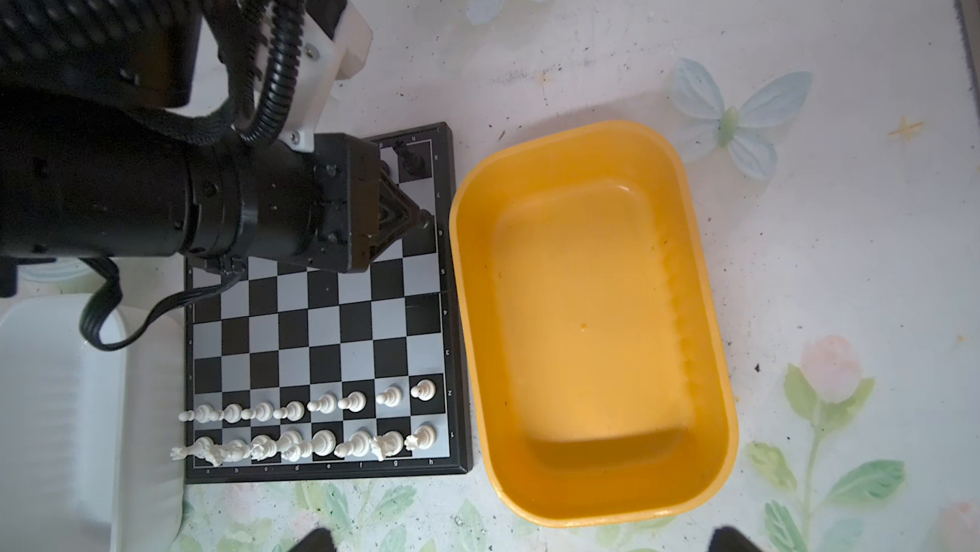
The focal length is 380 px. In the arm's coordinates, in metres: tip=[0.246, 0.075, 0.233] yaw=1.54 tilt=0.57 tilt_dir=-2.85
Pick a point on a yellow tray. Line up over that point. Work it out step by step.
Yellow tray: pixel (606, 416)
Spot straight below the gripper: (574, 417)
Gap right in the image ~ 0.026 m
Gap up in the image ~ 0.001 m
Image right, in the arm's axes = (cos(yaw), sin(yaw)) = (cos(1.54), sin(1.54)) = (0.031, 1.000)
Image up, in the arm's axes = (-sin(yaw), cos(yaw)) = (-1.000, 0.031)
Move = gap right * image right + gap up * image up = 0.026 * (0.031, 1.000) + 0.001 * (-1.000, 0.031) = (0.000, 0.026) m
New position = tip + move = (0.246, 0.075) + (0.000, 0.026) = (0.246, 0.101) m
Distance to move = sqrt(0.000**2 + 0.026**2) = 0.026 m
Already lined up (within 0.02 m)? 0.026 >= 0.02, so no
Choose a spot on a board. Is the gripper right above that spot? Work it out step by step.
Board: pixel (303, 333)
Spot straight below the gripper: (574, 417)
Gap right in the image ~ -0.243 m
Gap up in the image ~ 0.068 m
Image right, in the arm's axes = (cos(yaw), sin(yaw)) = (cos(1.54), sin(1.54)) = (0.031, 1.000)
Image up, in the arm's axes = (-sin(yaw), cos(yaw)) = (-1.000, 0.031)
Move = gap right * image right + gap up * image up = -0.243 * (0.031, 1.000) + 0.068 * (-1.000, 0.031) = (-0.076, -0.241) m
New position = tip + move = (0.246, 0.075) + (-0.076, -0.241) = (0.170, -0.166) m
Distance to move = sqrt((-0.076)**2 + (-0.241)**2) = 0.253 m
Lined up (within 0.02 m)? 0.253 >= 0.02, so no
